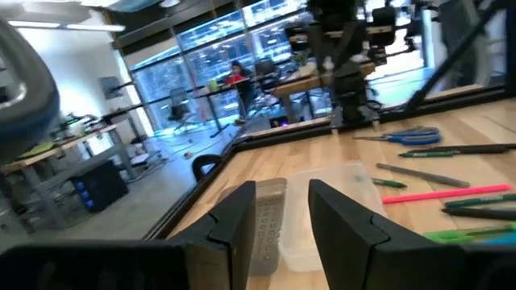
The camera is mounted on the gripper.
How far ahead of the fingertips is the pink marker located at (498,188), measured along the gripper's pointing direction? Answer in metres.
0.209 metres
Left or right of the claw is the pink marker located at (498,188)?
right
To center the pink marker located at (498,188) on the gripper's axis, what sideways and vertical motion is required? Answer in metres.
right by 0.306 metres, down by 0.112 metres
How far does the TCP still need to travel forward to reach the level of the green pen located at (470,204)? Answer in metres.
0.192 metres
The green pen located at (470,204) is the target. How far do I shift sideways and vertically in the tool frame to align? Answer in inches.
right by 10.2 inches, down by 5.0 inches
